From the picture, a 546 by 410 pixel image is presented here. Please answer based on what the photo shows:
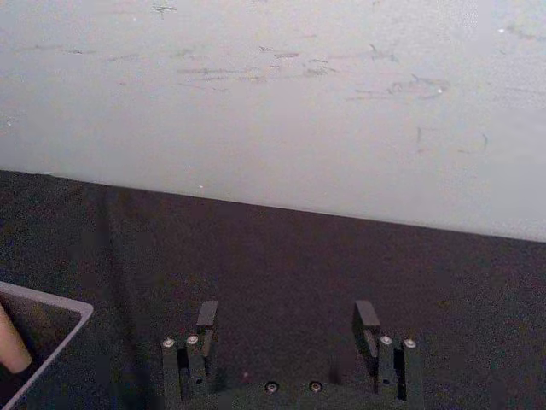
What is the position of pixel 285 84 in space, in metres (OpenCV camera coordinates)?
(0.015, -0.126, 0.353)

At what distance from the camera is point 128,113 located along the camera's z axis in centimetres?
41.8

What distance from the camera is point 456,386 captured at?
237 millimetres

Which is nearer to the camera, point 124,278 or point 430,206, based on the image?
point 124,278

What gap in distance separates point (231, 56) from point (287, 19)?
2.73 inches

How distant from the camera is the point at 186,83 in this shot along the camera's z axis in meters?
0.379

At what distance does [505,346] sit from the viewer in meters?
0.262

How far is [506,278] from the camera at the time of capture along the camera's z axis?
0.322m

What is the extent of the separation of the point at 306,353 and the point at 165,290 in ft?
0.461

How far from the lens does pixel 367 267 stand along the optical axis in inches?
13.23

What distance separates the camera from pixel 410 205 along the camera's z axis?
0.392 metres

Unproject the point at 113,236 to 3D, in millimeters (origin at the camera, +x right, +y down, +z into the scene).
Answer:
(-178, 35, 380)

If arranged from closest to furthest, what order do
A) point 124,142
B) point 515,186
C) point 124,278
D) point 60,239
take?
point 124,278, point 515,186, point 60,239, point 124,142

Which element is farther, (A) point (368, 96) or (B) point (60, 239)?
(B) point (60, 239)

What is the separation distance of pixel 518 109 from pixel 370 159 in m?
0.142

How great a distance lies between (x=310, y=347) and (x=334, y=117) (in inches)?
9.02

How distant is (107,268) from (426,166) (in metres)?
0.351

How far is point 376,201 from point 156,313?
268 mm

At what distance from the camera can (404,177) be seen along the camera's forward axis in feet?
1.231

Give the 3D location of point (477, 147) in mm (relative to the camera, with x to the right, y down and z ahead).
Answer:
(211, -59, 340)

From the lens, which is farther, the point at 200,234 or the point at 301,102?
the point at 200,234

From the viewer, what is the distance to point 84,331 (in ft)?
0.446

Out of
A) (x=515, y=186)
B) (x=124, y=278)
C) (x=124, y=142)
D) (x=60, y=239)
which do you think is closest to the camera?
(x=124, y=278)
